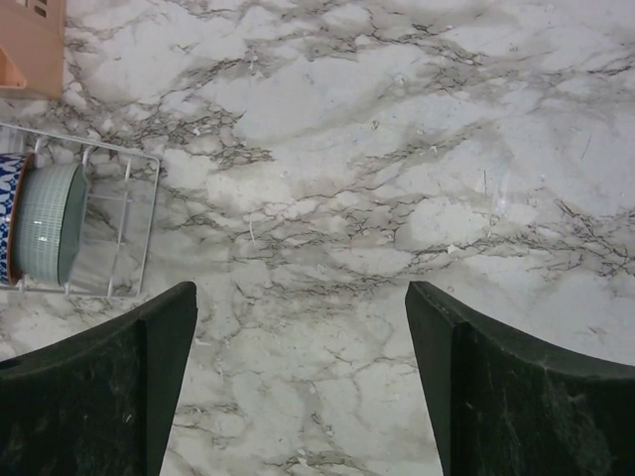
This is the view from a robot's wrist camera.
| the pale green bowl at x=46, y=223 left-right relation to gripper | left |
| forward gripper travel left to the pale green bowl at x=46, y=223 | 0.123 meters |
